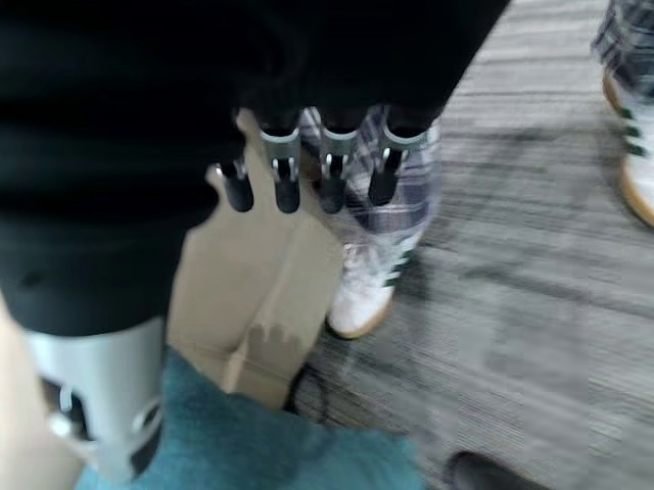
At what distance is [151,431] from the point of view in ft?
0.26

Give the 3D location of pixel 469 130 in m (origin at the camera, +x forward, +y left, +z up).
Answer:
(0.605, -0.294, 0.244)

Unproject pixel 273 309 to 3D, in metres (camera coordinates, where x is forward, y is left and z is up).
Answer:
(0.362, 0.043, -0.055)

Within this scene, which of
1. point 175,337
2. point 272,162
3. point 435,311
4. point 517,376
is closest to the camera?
point 272,162

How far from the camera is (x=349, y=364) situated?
0.50m

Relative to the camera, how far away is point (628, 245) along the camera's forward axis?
431 millimetres

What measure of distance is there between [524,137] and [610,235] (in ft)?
0.70

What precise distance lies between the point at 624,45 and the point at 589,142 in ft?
0.76

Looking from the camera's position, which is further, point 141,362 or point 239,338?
point 239,338

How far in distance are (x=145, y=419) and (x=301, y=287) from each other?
12.77 inches

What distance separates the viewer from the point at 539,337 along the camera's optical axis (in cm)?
42.3

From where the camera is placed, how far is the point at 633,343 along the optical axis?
38.3 centimetres

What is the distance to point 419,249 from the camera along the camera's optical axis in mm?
541

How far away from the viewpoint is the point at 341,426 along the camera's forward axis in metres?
0.46

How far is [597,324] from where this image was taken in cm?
40.5

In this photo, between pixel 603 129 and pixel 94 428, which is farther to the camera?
pixel 603 129

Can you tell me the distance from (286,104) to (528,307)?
0.49 metres
